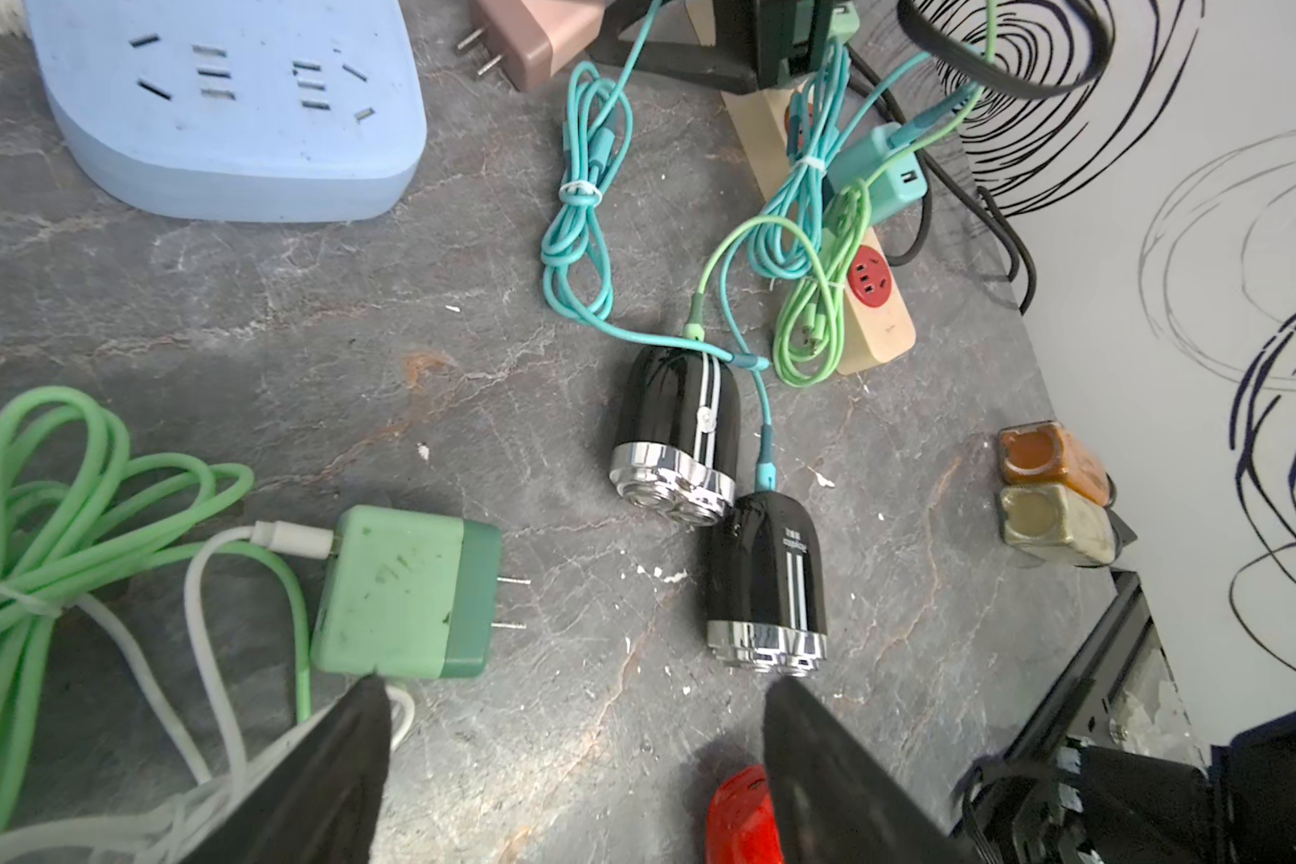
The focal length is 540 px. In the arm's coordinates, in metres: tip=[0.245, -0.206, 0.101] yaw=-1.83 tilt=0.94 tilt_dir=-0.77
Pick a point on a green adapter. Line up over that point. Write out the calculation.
Green adapter: at (405, 606)
Spot straight below the gripper: (444, 650)
Gap right in the picture ≈ -0.011 m
Gap up in the picture ≈ 0.011 m
Picture right, in the arm's axes = (cos(yaw), sin(yaw)) = (cos(-1.83), sin(-1.83)) = (-0.256, -0.967)
Picture up, in the arm's axes = (-sin(yaw), cos(yaw)) = (0.967, -0.256)
Move = gap right * picture right + gap up * picture up = -0.011 * (-0.256, -0.967) + 0.011 * (0.967, -0.256) = (0.013, 0.008) m
New position = tip + move = (0.245, -0.206) + (0.013, 0.008) = (0.258, -0.198) m
Length of the move = sqrt(0.013^2 + 0.008^2) = 0.015 m
Already lined up (within 0.02 m)? 0.015 < 0.02, so yes
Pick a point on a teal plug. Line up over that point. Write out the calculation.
Teal plug: at (893, 178)
Spot straight below the gripper: (444, 650)
Gap right in the picture ≈ 0.203 m
Gap up in the picture ≈ 0.199 m
Picture right, in the arm's axes = (cos(yaw), sin(yaw)) = (cos(-1.83), sin(-1.83)) = (-0.256, -0.967)
Picture up, in the arm's axes = (-sin(yaw), cos(yaw)) = (0.967, -0.256)
Move = gap right * picture right + gap up * picture up = 0.203 * (-0.256, -0.967) + 0.199 * (0.967, -0.256) = (0.140, -0.247) m
New position = tip + move = (0.245, -0.206) + (0.140, -0.247) = (0.385, -0.453) m
Length of the move = sqrt(0.140^2 + (-0.247)^2) = 0.284 m
Already lined up (within 0.02 m)? 0.284 >= 0.02, so no
